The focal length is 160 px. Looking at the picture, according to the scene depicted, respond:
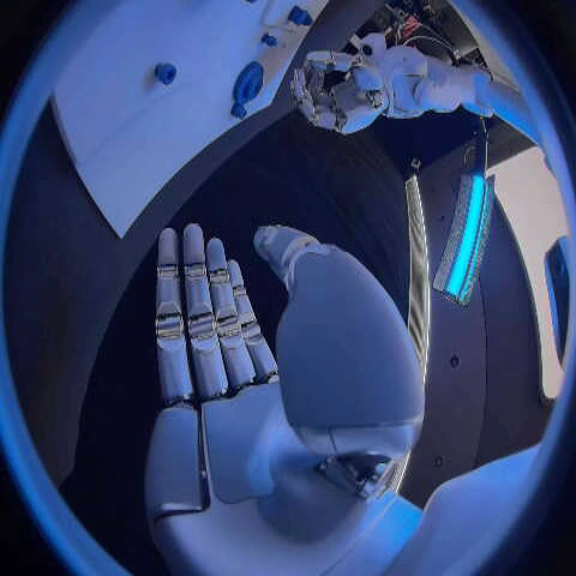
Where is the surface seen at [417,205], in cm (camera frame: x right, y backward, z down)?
(213.9, -197.5, -104.9)

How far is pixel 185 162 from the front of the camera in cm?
18.5

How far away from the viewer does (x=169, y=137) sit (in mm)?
127

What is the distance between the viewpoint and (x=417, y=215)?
1.952m

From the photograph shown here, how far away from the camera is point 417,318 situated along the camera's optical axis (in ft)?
5.339

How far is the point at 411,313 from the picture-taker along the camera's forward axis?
5.563ft

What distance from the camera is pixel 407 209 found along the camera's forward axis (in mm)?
2071

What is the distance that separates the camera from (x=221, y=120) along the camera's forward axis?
195mm

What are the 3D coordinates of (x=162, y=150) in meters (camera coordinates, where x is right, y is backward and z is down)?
(-0.141, -0.129, -0.126)

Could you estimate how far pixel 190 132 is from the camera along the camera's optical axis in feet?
0.504

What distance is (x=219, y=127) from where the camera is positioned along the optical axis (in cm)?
20.3
